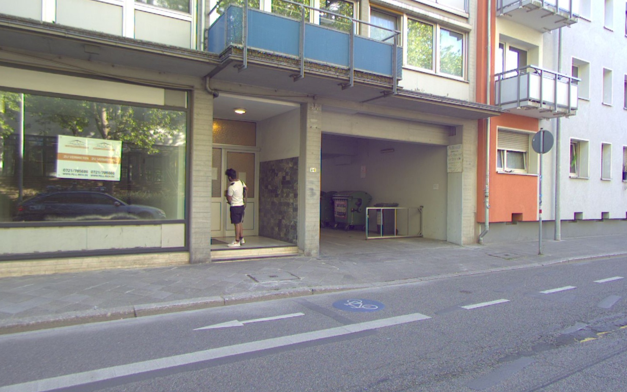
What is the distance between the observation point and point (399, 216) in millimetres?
14542

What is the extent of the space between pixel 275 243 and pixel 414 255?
3255 mm

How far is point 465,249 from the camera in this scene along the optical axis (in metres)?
11.0

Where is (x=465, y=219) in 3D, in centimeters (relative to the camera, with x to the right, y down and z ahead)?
(443, 67, 1230)

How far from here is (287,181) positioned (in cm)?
986

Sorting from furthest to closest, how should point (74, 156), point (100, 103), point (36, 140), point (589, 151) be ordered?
point (36, 140)
point (589, 151)
point (100, 103)
point (74, 156)

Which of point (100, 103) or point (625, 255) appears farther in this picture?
point (625, 255)

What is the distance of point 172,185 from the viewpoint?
8.79 m

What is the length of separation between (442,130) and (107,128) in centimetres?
947

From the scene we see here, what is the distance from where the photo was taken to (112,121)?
980cm

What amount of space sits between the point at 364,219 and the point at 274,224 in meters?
5.85

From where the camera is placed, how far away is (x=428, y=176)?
13.4 meters

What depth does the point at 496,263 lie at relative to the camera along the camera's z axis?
962 centimetres

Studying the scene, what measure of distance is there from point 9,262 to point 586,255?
12856mm

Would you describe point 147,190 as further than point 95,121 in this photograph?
Yes

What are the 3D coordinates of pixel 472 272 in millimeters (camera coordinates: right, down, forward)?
(3226, 1489, 8578)

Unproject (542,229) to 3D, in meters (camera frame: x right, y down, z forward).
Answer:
(7.84, 1.10, 14.46)

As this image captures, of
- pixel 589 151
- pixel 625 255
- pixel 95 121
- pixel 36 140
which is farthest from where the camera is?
pixel 36 140

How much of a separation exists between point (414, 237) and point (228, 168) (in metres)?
6.26

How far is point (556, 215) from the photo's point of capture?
1458 centimetres

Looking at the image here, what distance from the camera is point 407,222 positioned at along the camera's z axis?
1419cm

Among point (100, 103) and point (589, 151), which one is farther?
point (589, 151)

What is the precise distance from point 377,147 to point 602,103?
878 cm
